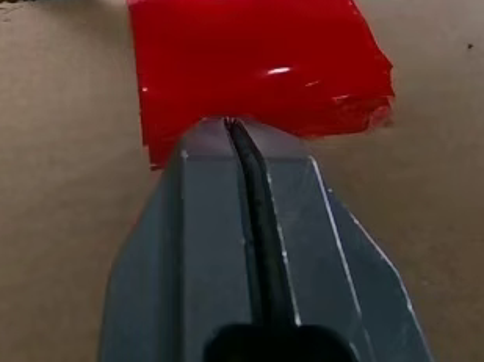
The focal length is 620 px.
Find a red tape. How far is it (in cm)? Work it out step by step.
Position in the image: (257, 35)
Edges: (138, 70), (368, 29)
Span in the image = √((368 − 138)² + (70 − 29)²) = 234 px
Physical span ≈ 4.7 cm
Distance = focal length × physical span ÷ span in the image = 620 × 4.7 ÷ 234 = 12.5 cm
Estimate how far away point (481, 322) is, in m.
0.092
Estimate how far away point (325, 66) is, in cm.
11.9
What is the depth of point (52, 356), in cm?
8.7
